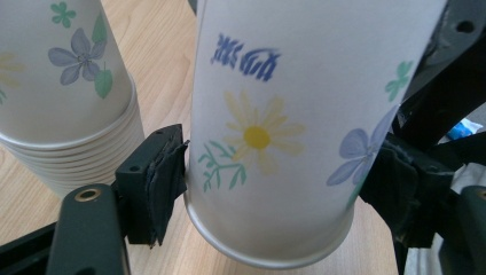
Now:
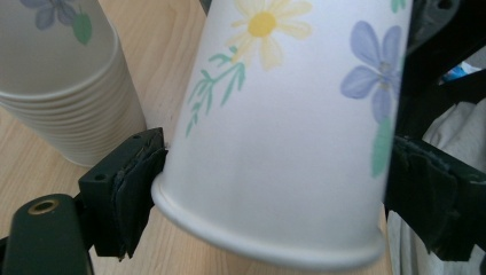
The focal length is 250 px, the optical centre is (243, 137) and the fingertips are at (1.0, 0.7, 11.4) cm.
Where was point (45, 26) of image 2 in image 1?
[68, 82]
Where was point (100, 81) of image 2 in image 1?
[112, 132]
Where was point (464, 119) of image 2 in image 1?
[477, 181]
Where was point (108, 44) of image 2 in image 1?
[125, 97]
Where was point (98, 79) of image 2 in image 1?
[110, 130]
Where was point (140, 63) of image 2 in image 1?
[151, 108]
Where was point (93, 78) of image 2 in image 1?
[106, 129]
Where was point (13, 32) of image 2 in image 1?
[36, 87]
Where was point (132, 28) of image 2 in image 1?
[147, 74]
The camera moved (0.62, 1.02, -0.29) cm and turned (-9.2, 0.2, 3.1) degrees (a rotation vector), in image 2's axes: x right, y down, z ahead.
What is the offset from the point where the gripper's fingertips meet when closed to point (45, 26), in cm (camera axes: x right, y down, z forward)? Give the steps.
Match in image 1: (68, 82)
Lens distortion: small
Corrected for the turn = (68, 82) rotated by (9.2, -0.2, -3.1) degrees = (54, 48)
Disparity in y = 48 - 26 = 22 px
Pixels from centre = 48 - 137 = -89 px
Depth = (focal length * move down - pixels from centre * move ahead) / disparity = (250 * 1.02 - (-89) * (-0.29)) / 22 = (255 - 25.81) / 22 = 229.19 / 22 = 10.4 cm
Right of the camera = (x - centre x) * depth / focal length = (45 - 243) * 10.4 / 250 = -8.2 cm
Down from the camera = (y - centre y) * depth / focal length = (26 - 137) * 10.4 / 250 = -4.6 cm
Offset = (right, down, depth) - fingertips = (-8.2, -4.6, 10.4) - (1.0, 0.7, 11.4) = (-9.2, -5.3, -1.0) cm
Between the fingers? no
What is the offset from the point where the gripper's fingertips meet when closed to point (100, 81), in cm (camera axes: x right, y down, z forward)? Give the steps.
Match in image 1: (112, 132)
Lens distortion: small
Corrected for the turn = (112, 132) rotated by (9.2, -0.2, -3.1) degrees = (108, 99)
Disparity in y = 99 - 81 = 18 px
Pixels from centre = 99 - 137 = -38 px
Depth = (focal length * move down - pixels from centre * move ahead) / disparity = (250 * 1.02 - (-38) * (-0.29)) / 18 = (255 - 11.02) / 18 = 243.98 / 18 = 13.6 cm
Right of the camera = (x - centre x) * depth / focal length = (100 - 243) * 13.6 / 250 = -7.8 cm
Down from the camera = (y - centre y) * depth / focal length = (81 - 137) * 13.6 / 250 = -3.0 cm
Offset = (right, down, depth) - fingertips = (-7.8, -3.0, 13.6) - (1.0, 0.7, 11.4) = (-8.8, -3.7, 2.2) cm
Between the fingers? no
